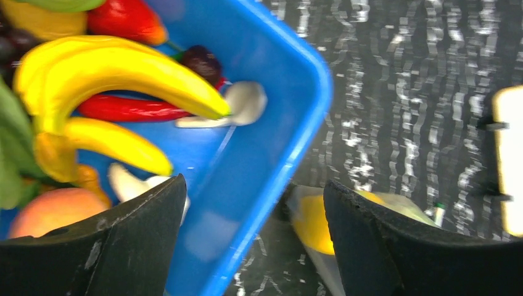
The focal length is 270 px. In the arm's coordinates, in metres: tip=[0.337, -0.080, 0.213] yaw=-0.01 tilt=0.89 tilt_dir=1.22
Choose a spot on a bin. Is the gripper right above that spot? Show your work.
Bin: at (237, 163)
Where the gripper would land: (197, 158)
Gap right in the picture ≈ 0.035 m
Gap up in the picture ≈ -0.003 m
Picture right, in the arm's axes = (cos(yaw), sin(yaw)) = (cos(-0.01), sin(-0.01)) = (1.000, -0.010)
Picture up, in the arm's axes = (-sin(yaw), cos(yaw)) = (0.010, 1.000)
Move = gap right * picture right + gap up * picture up = 0.035 * (1.000, -0.010) + (-0.003) * (0.010, 1.000) = (0.035, -0.003) m
New position = tip + move = (0.337, -0.080) + (0.035, -0.003) = (0.372, -0.083) m
Length of the move = sqrt(0.035^2 + (-0.003)^2) = 0.035 m
Lined up (within 0.02 m)? 0.035 >= 0.02, so no
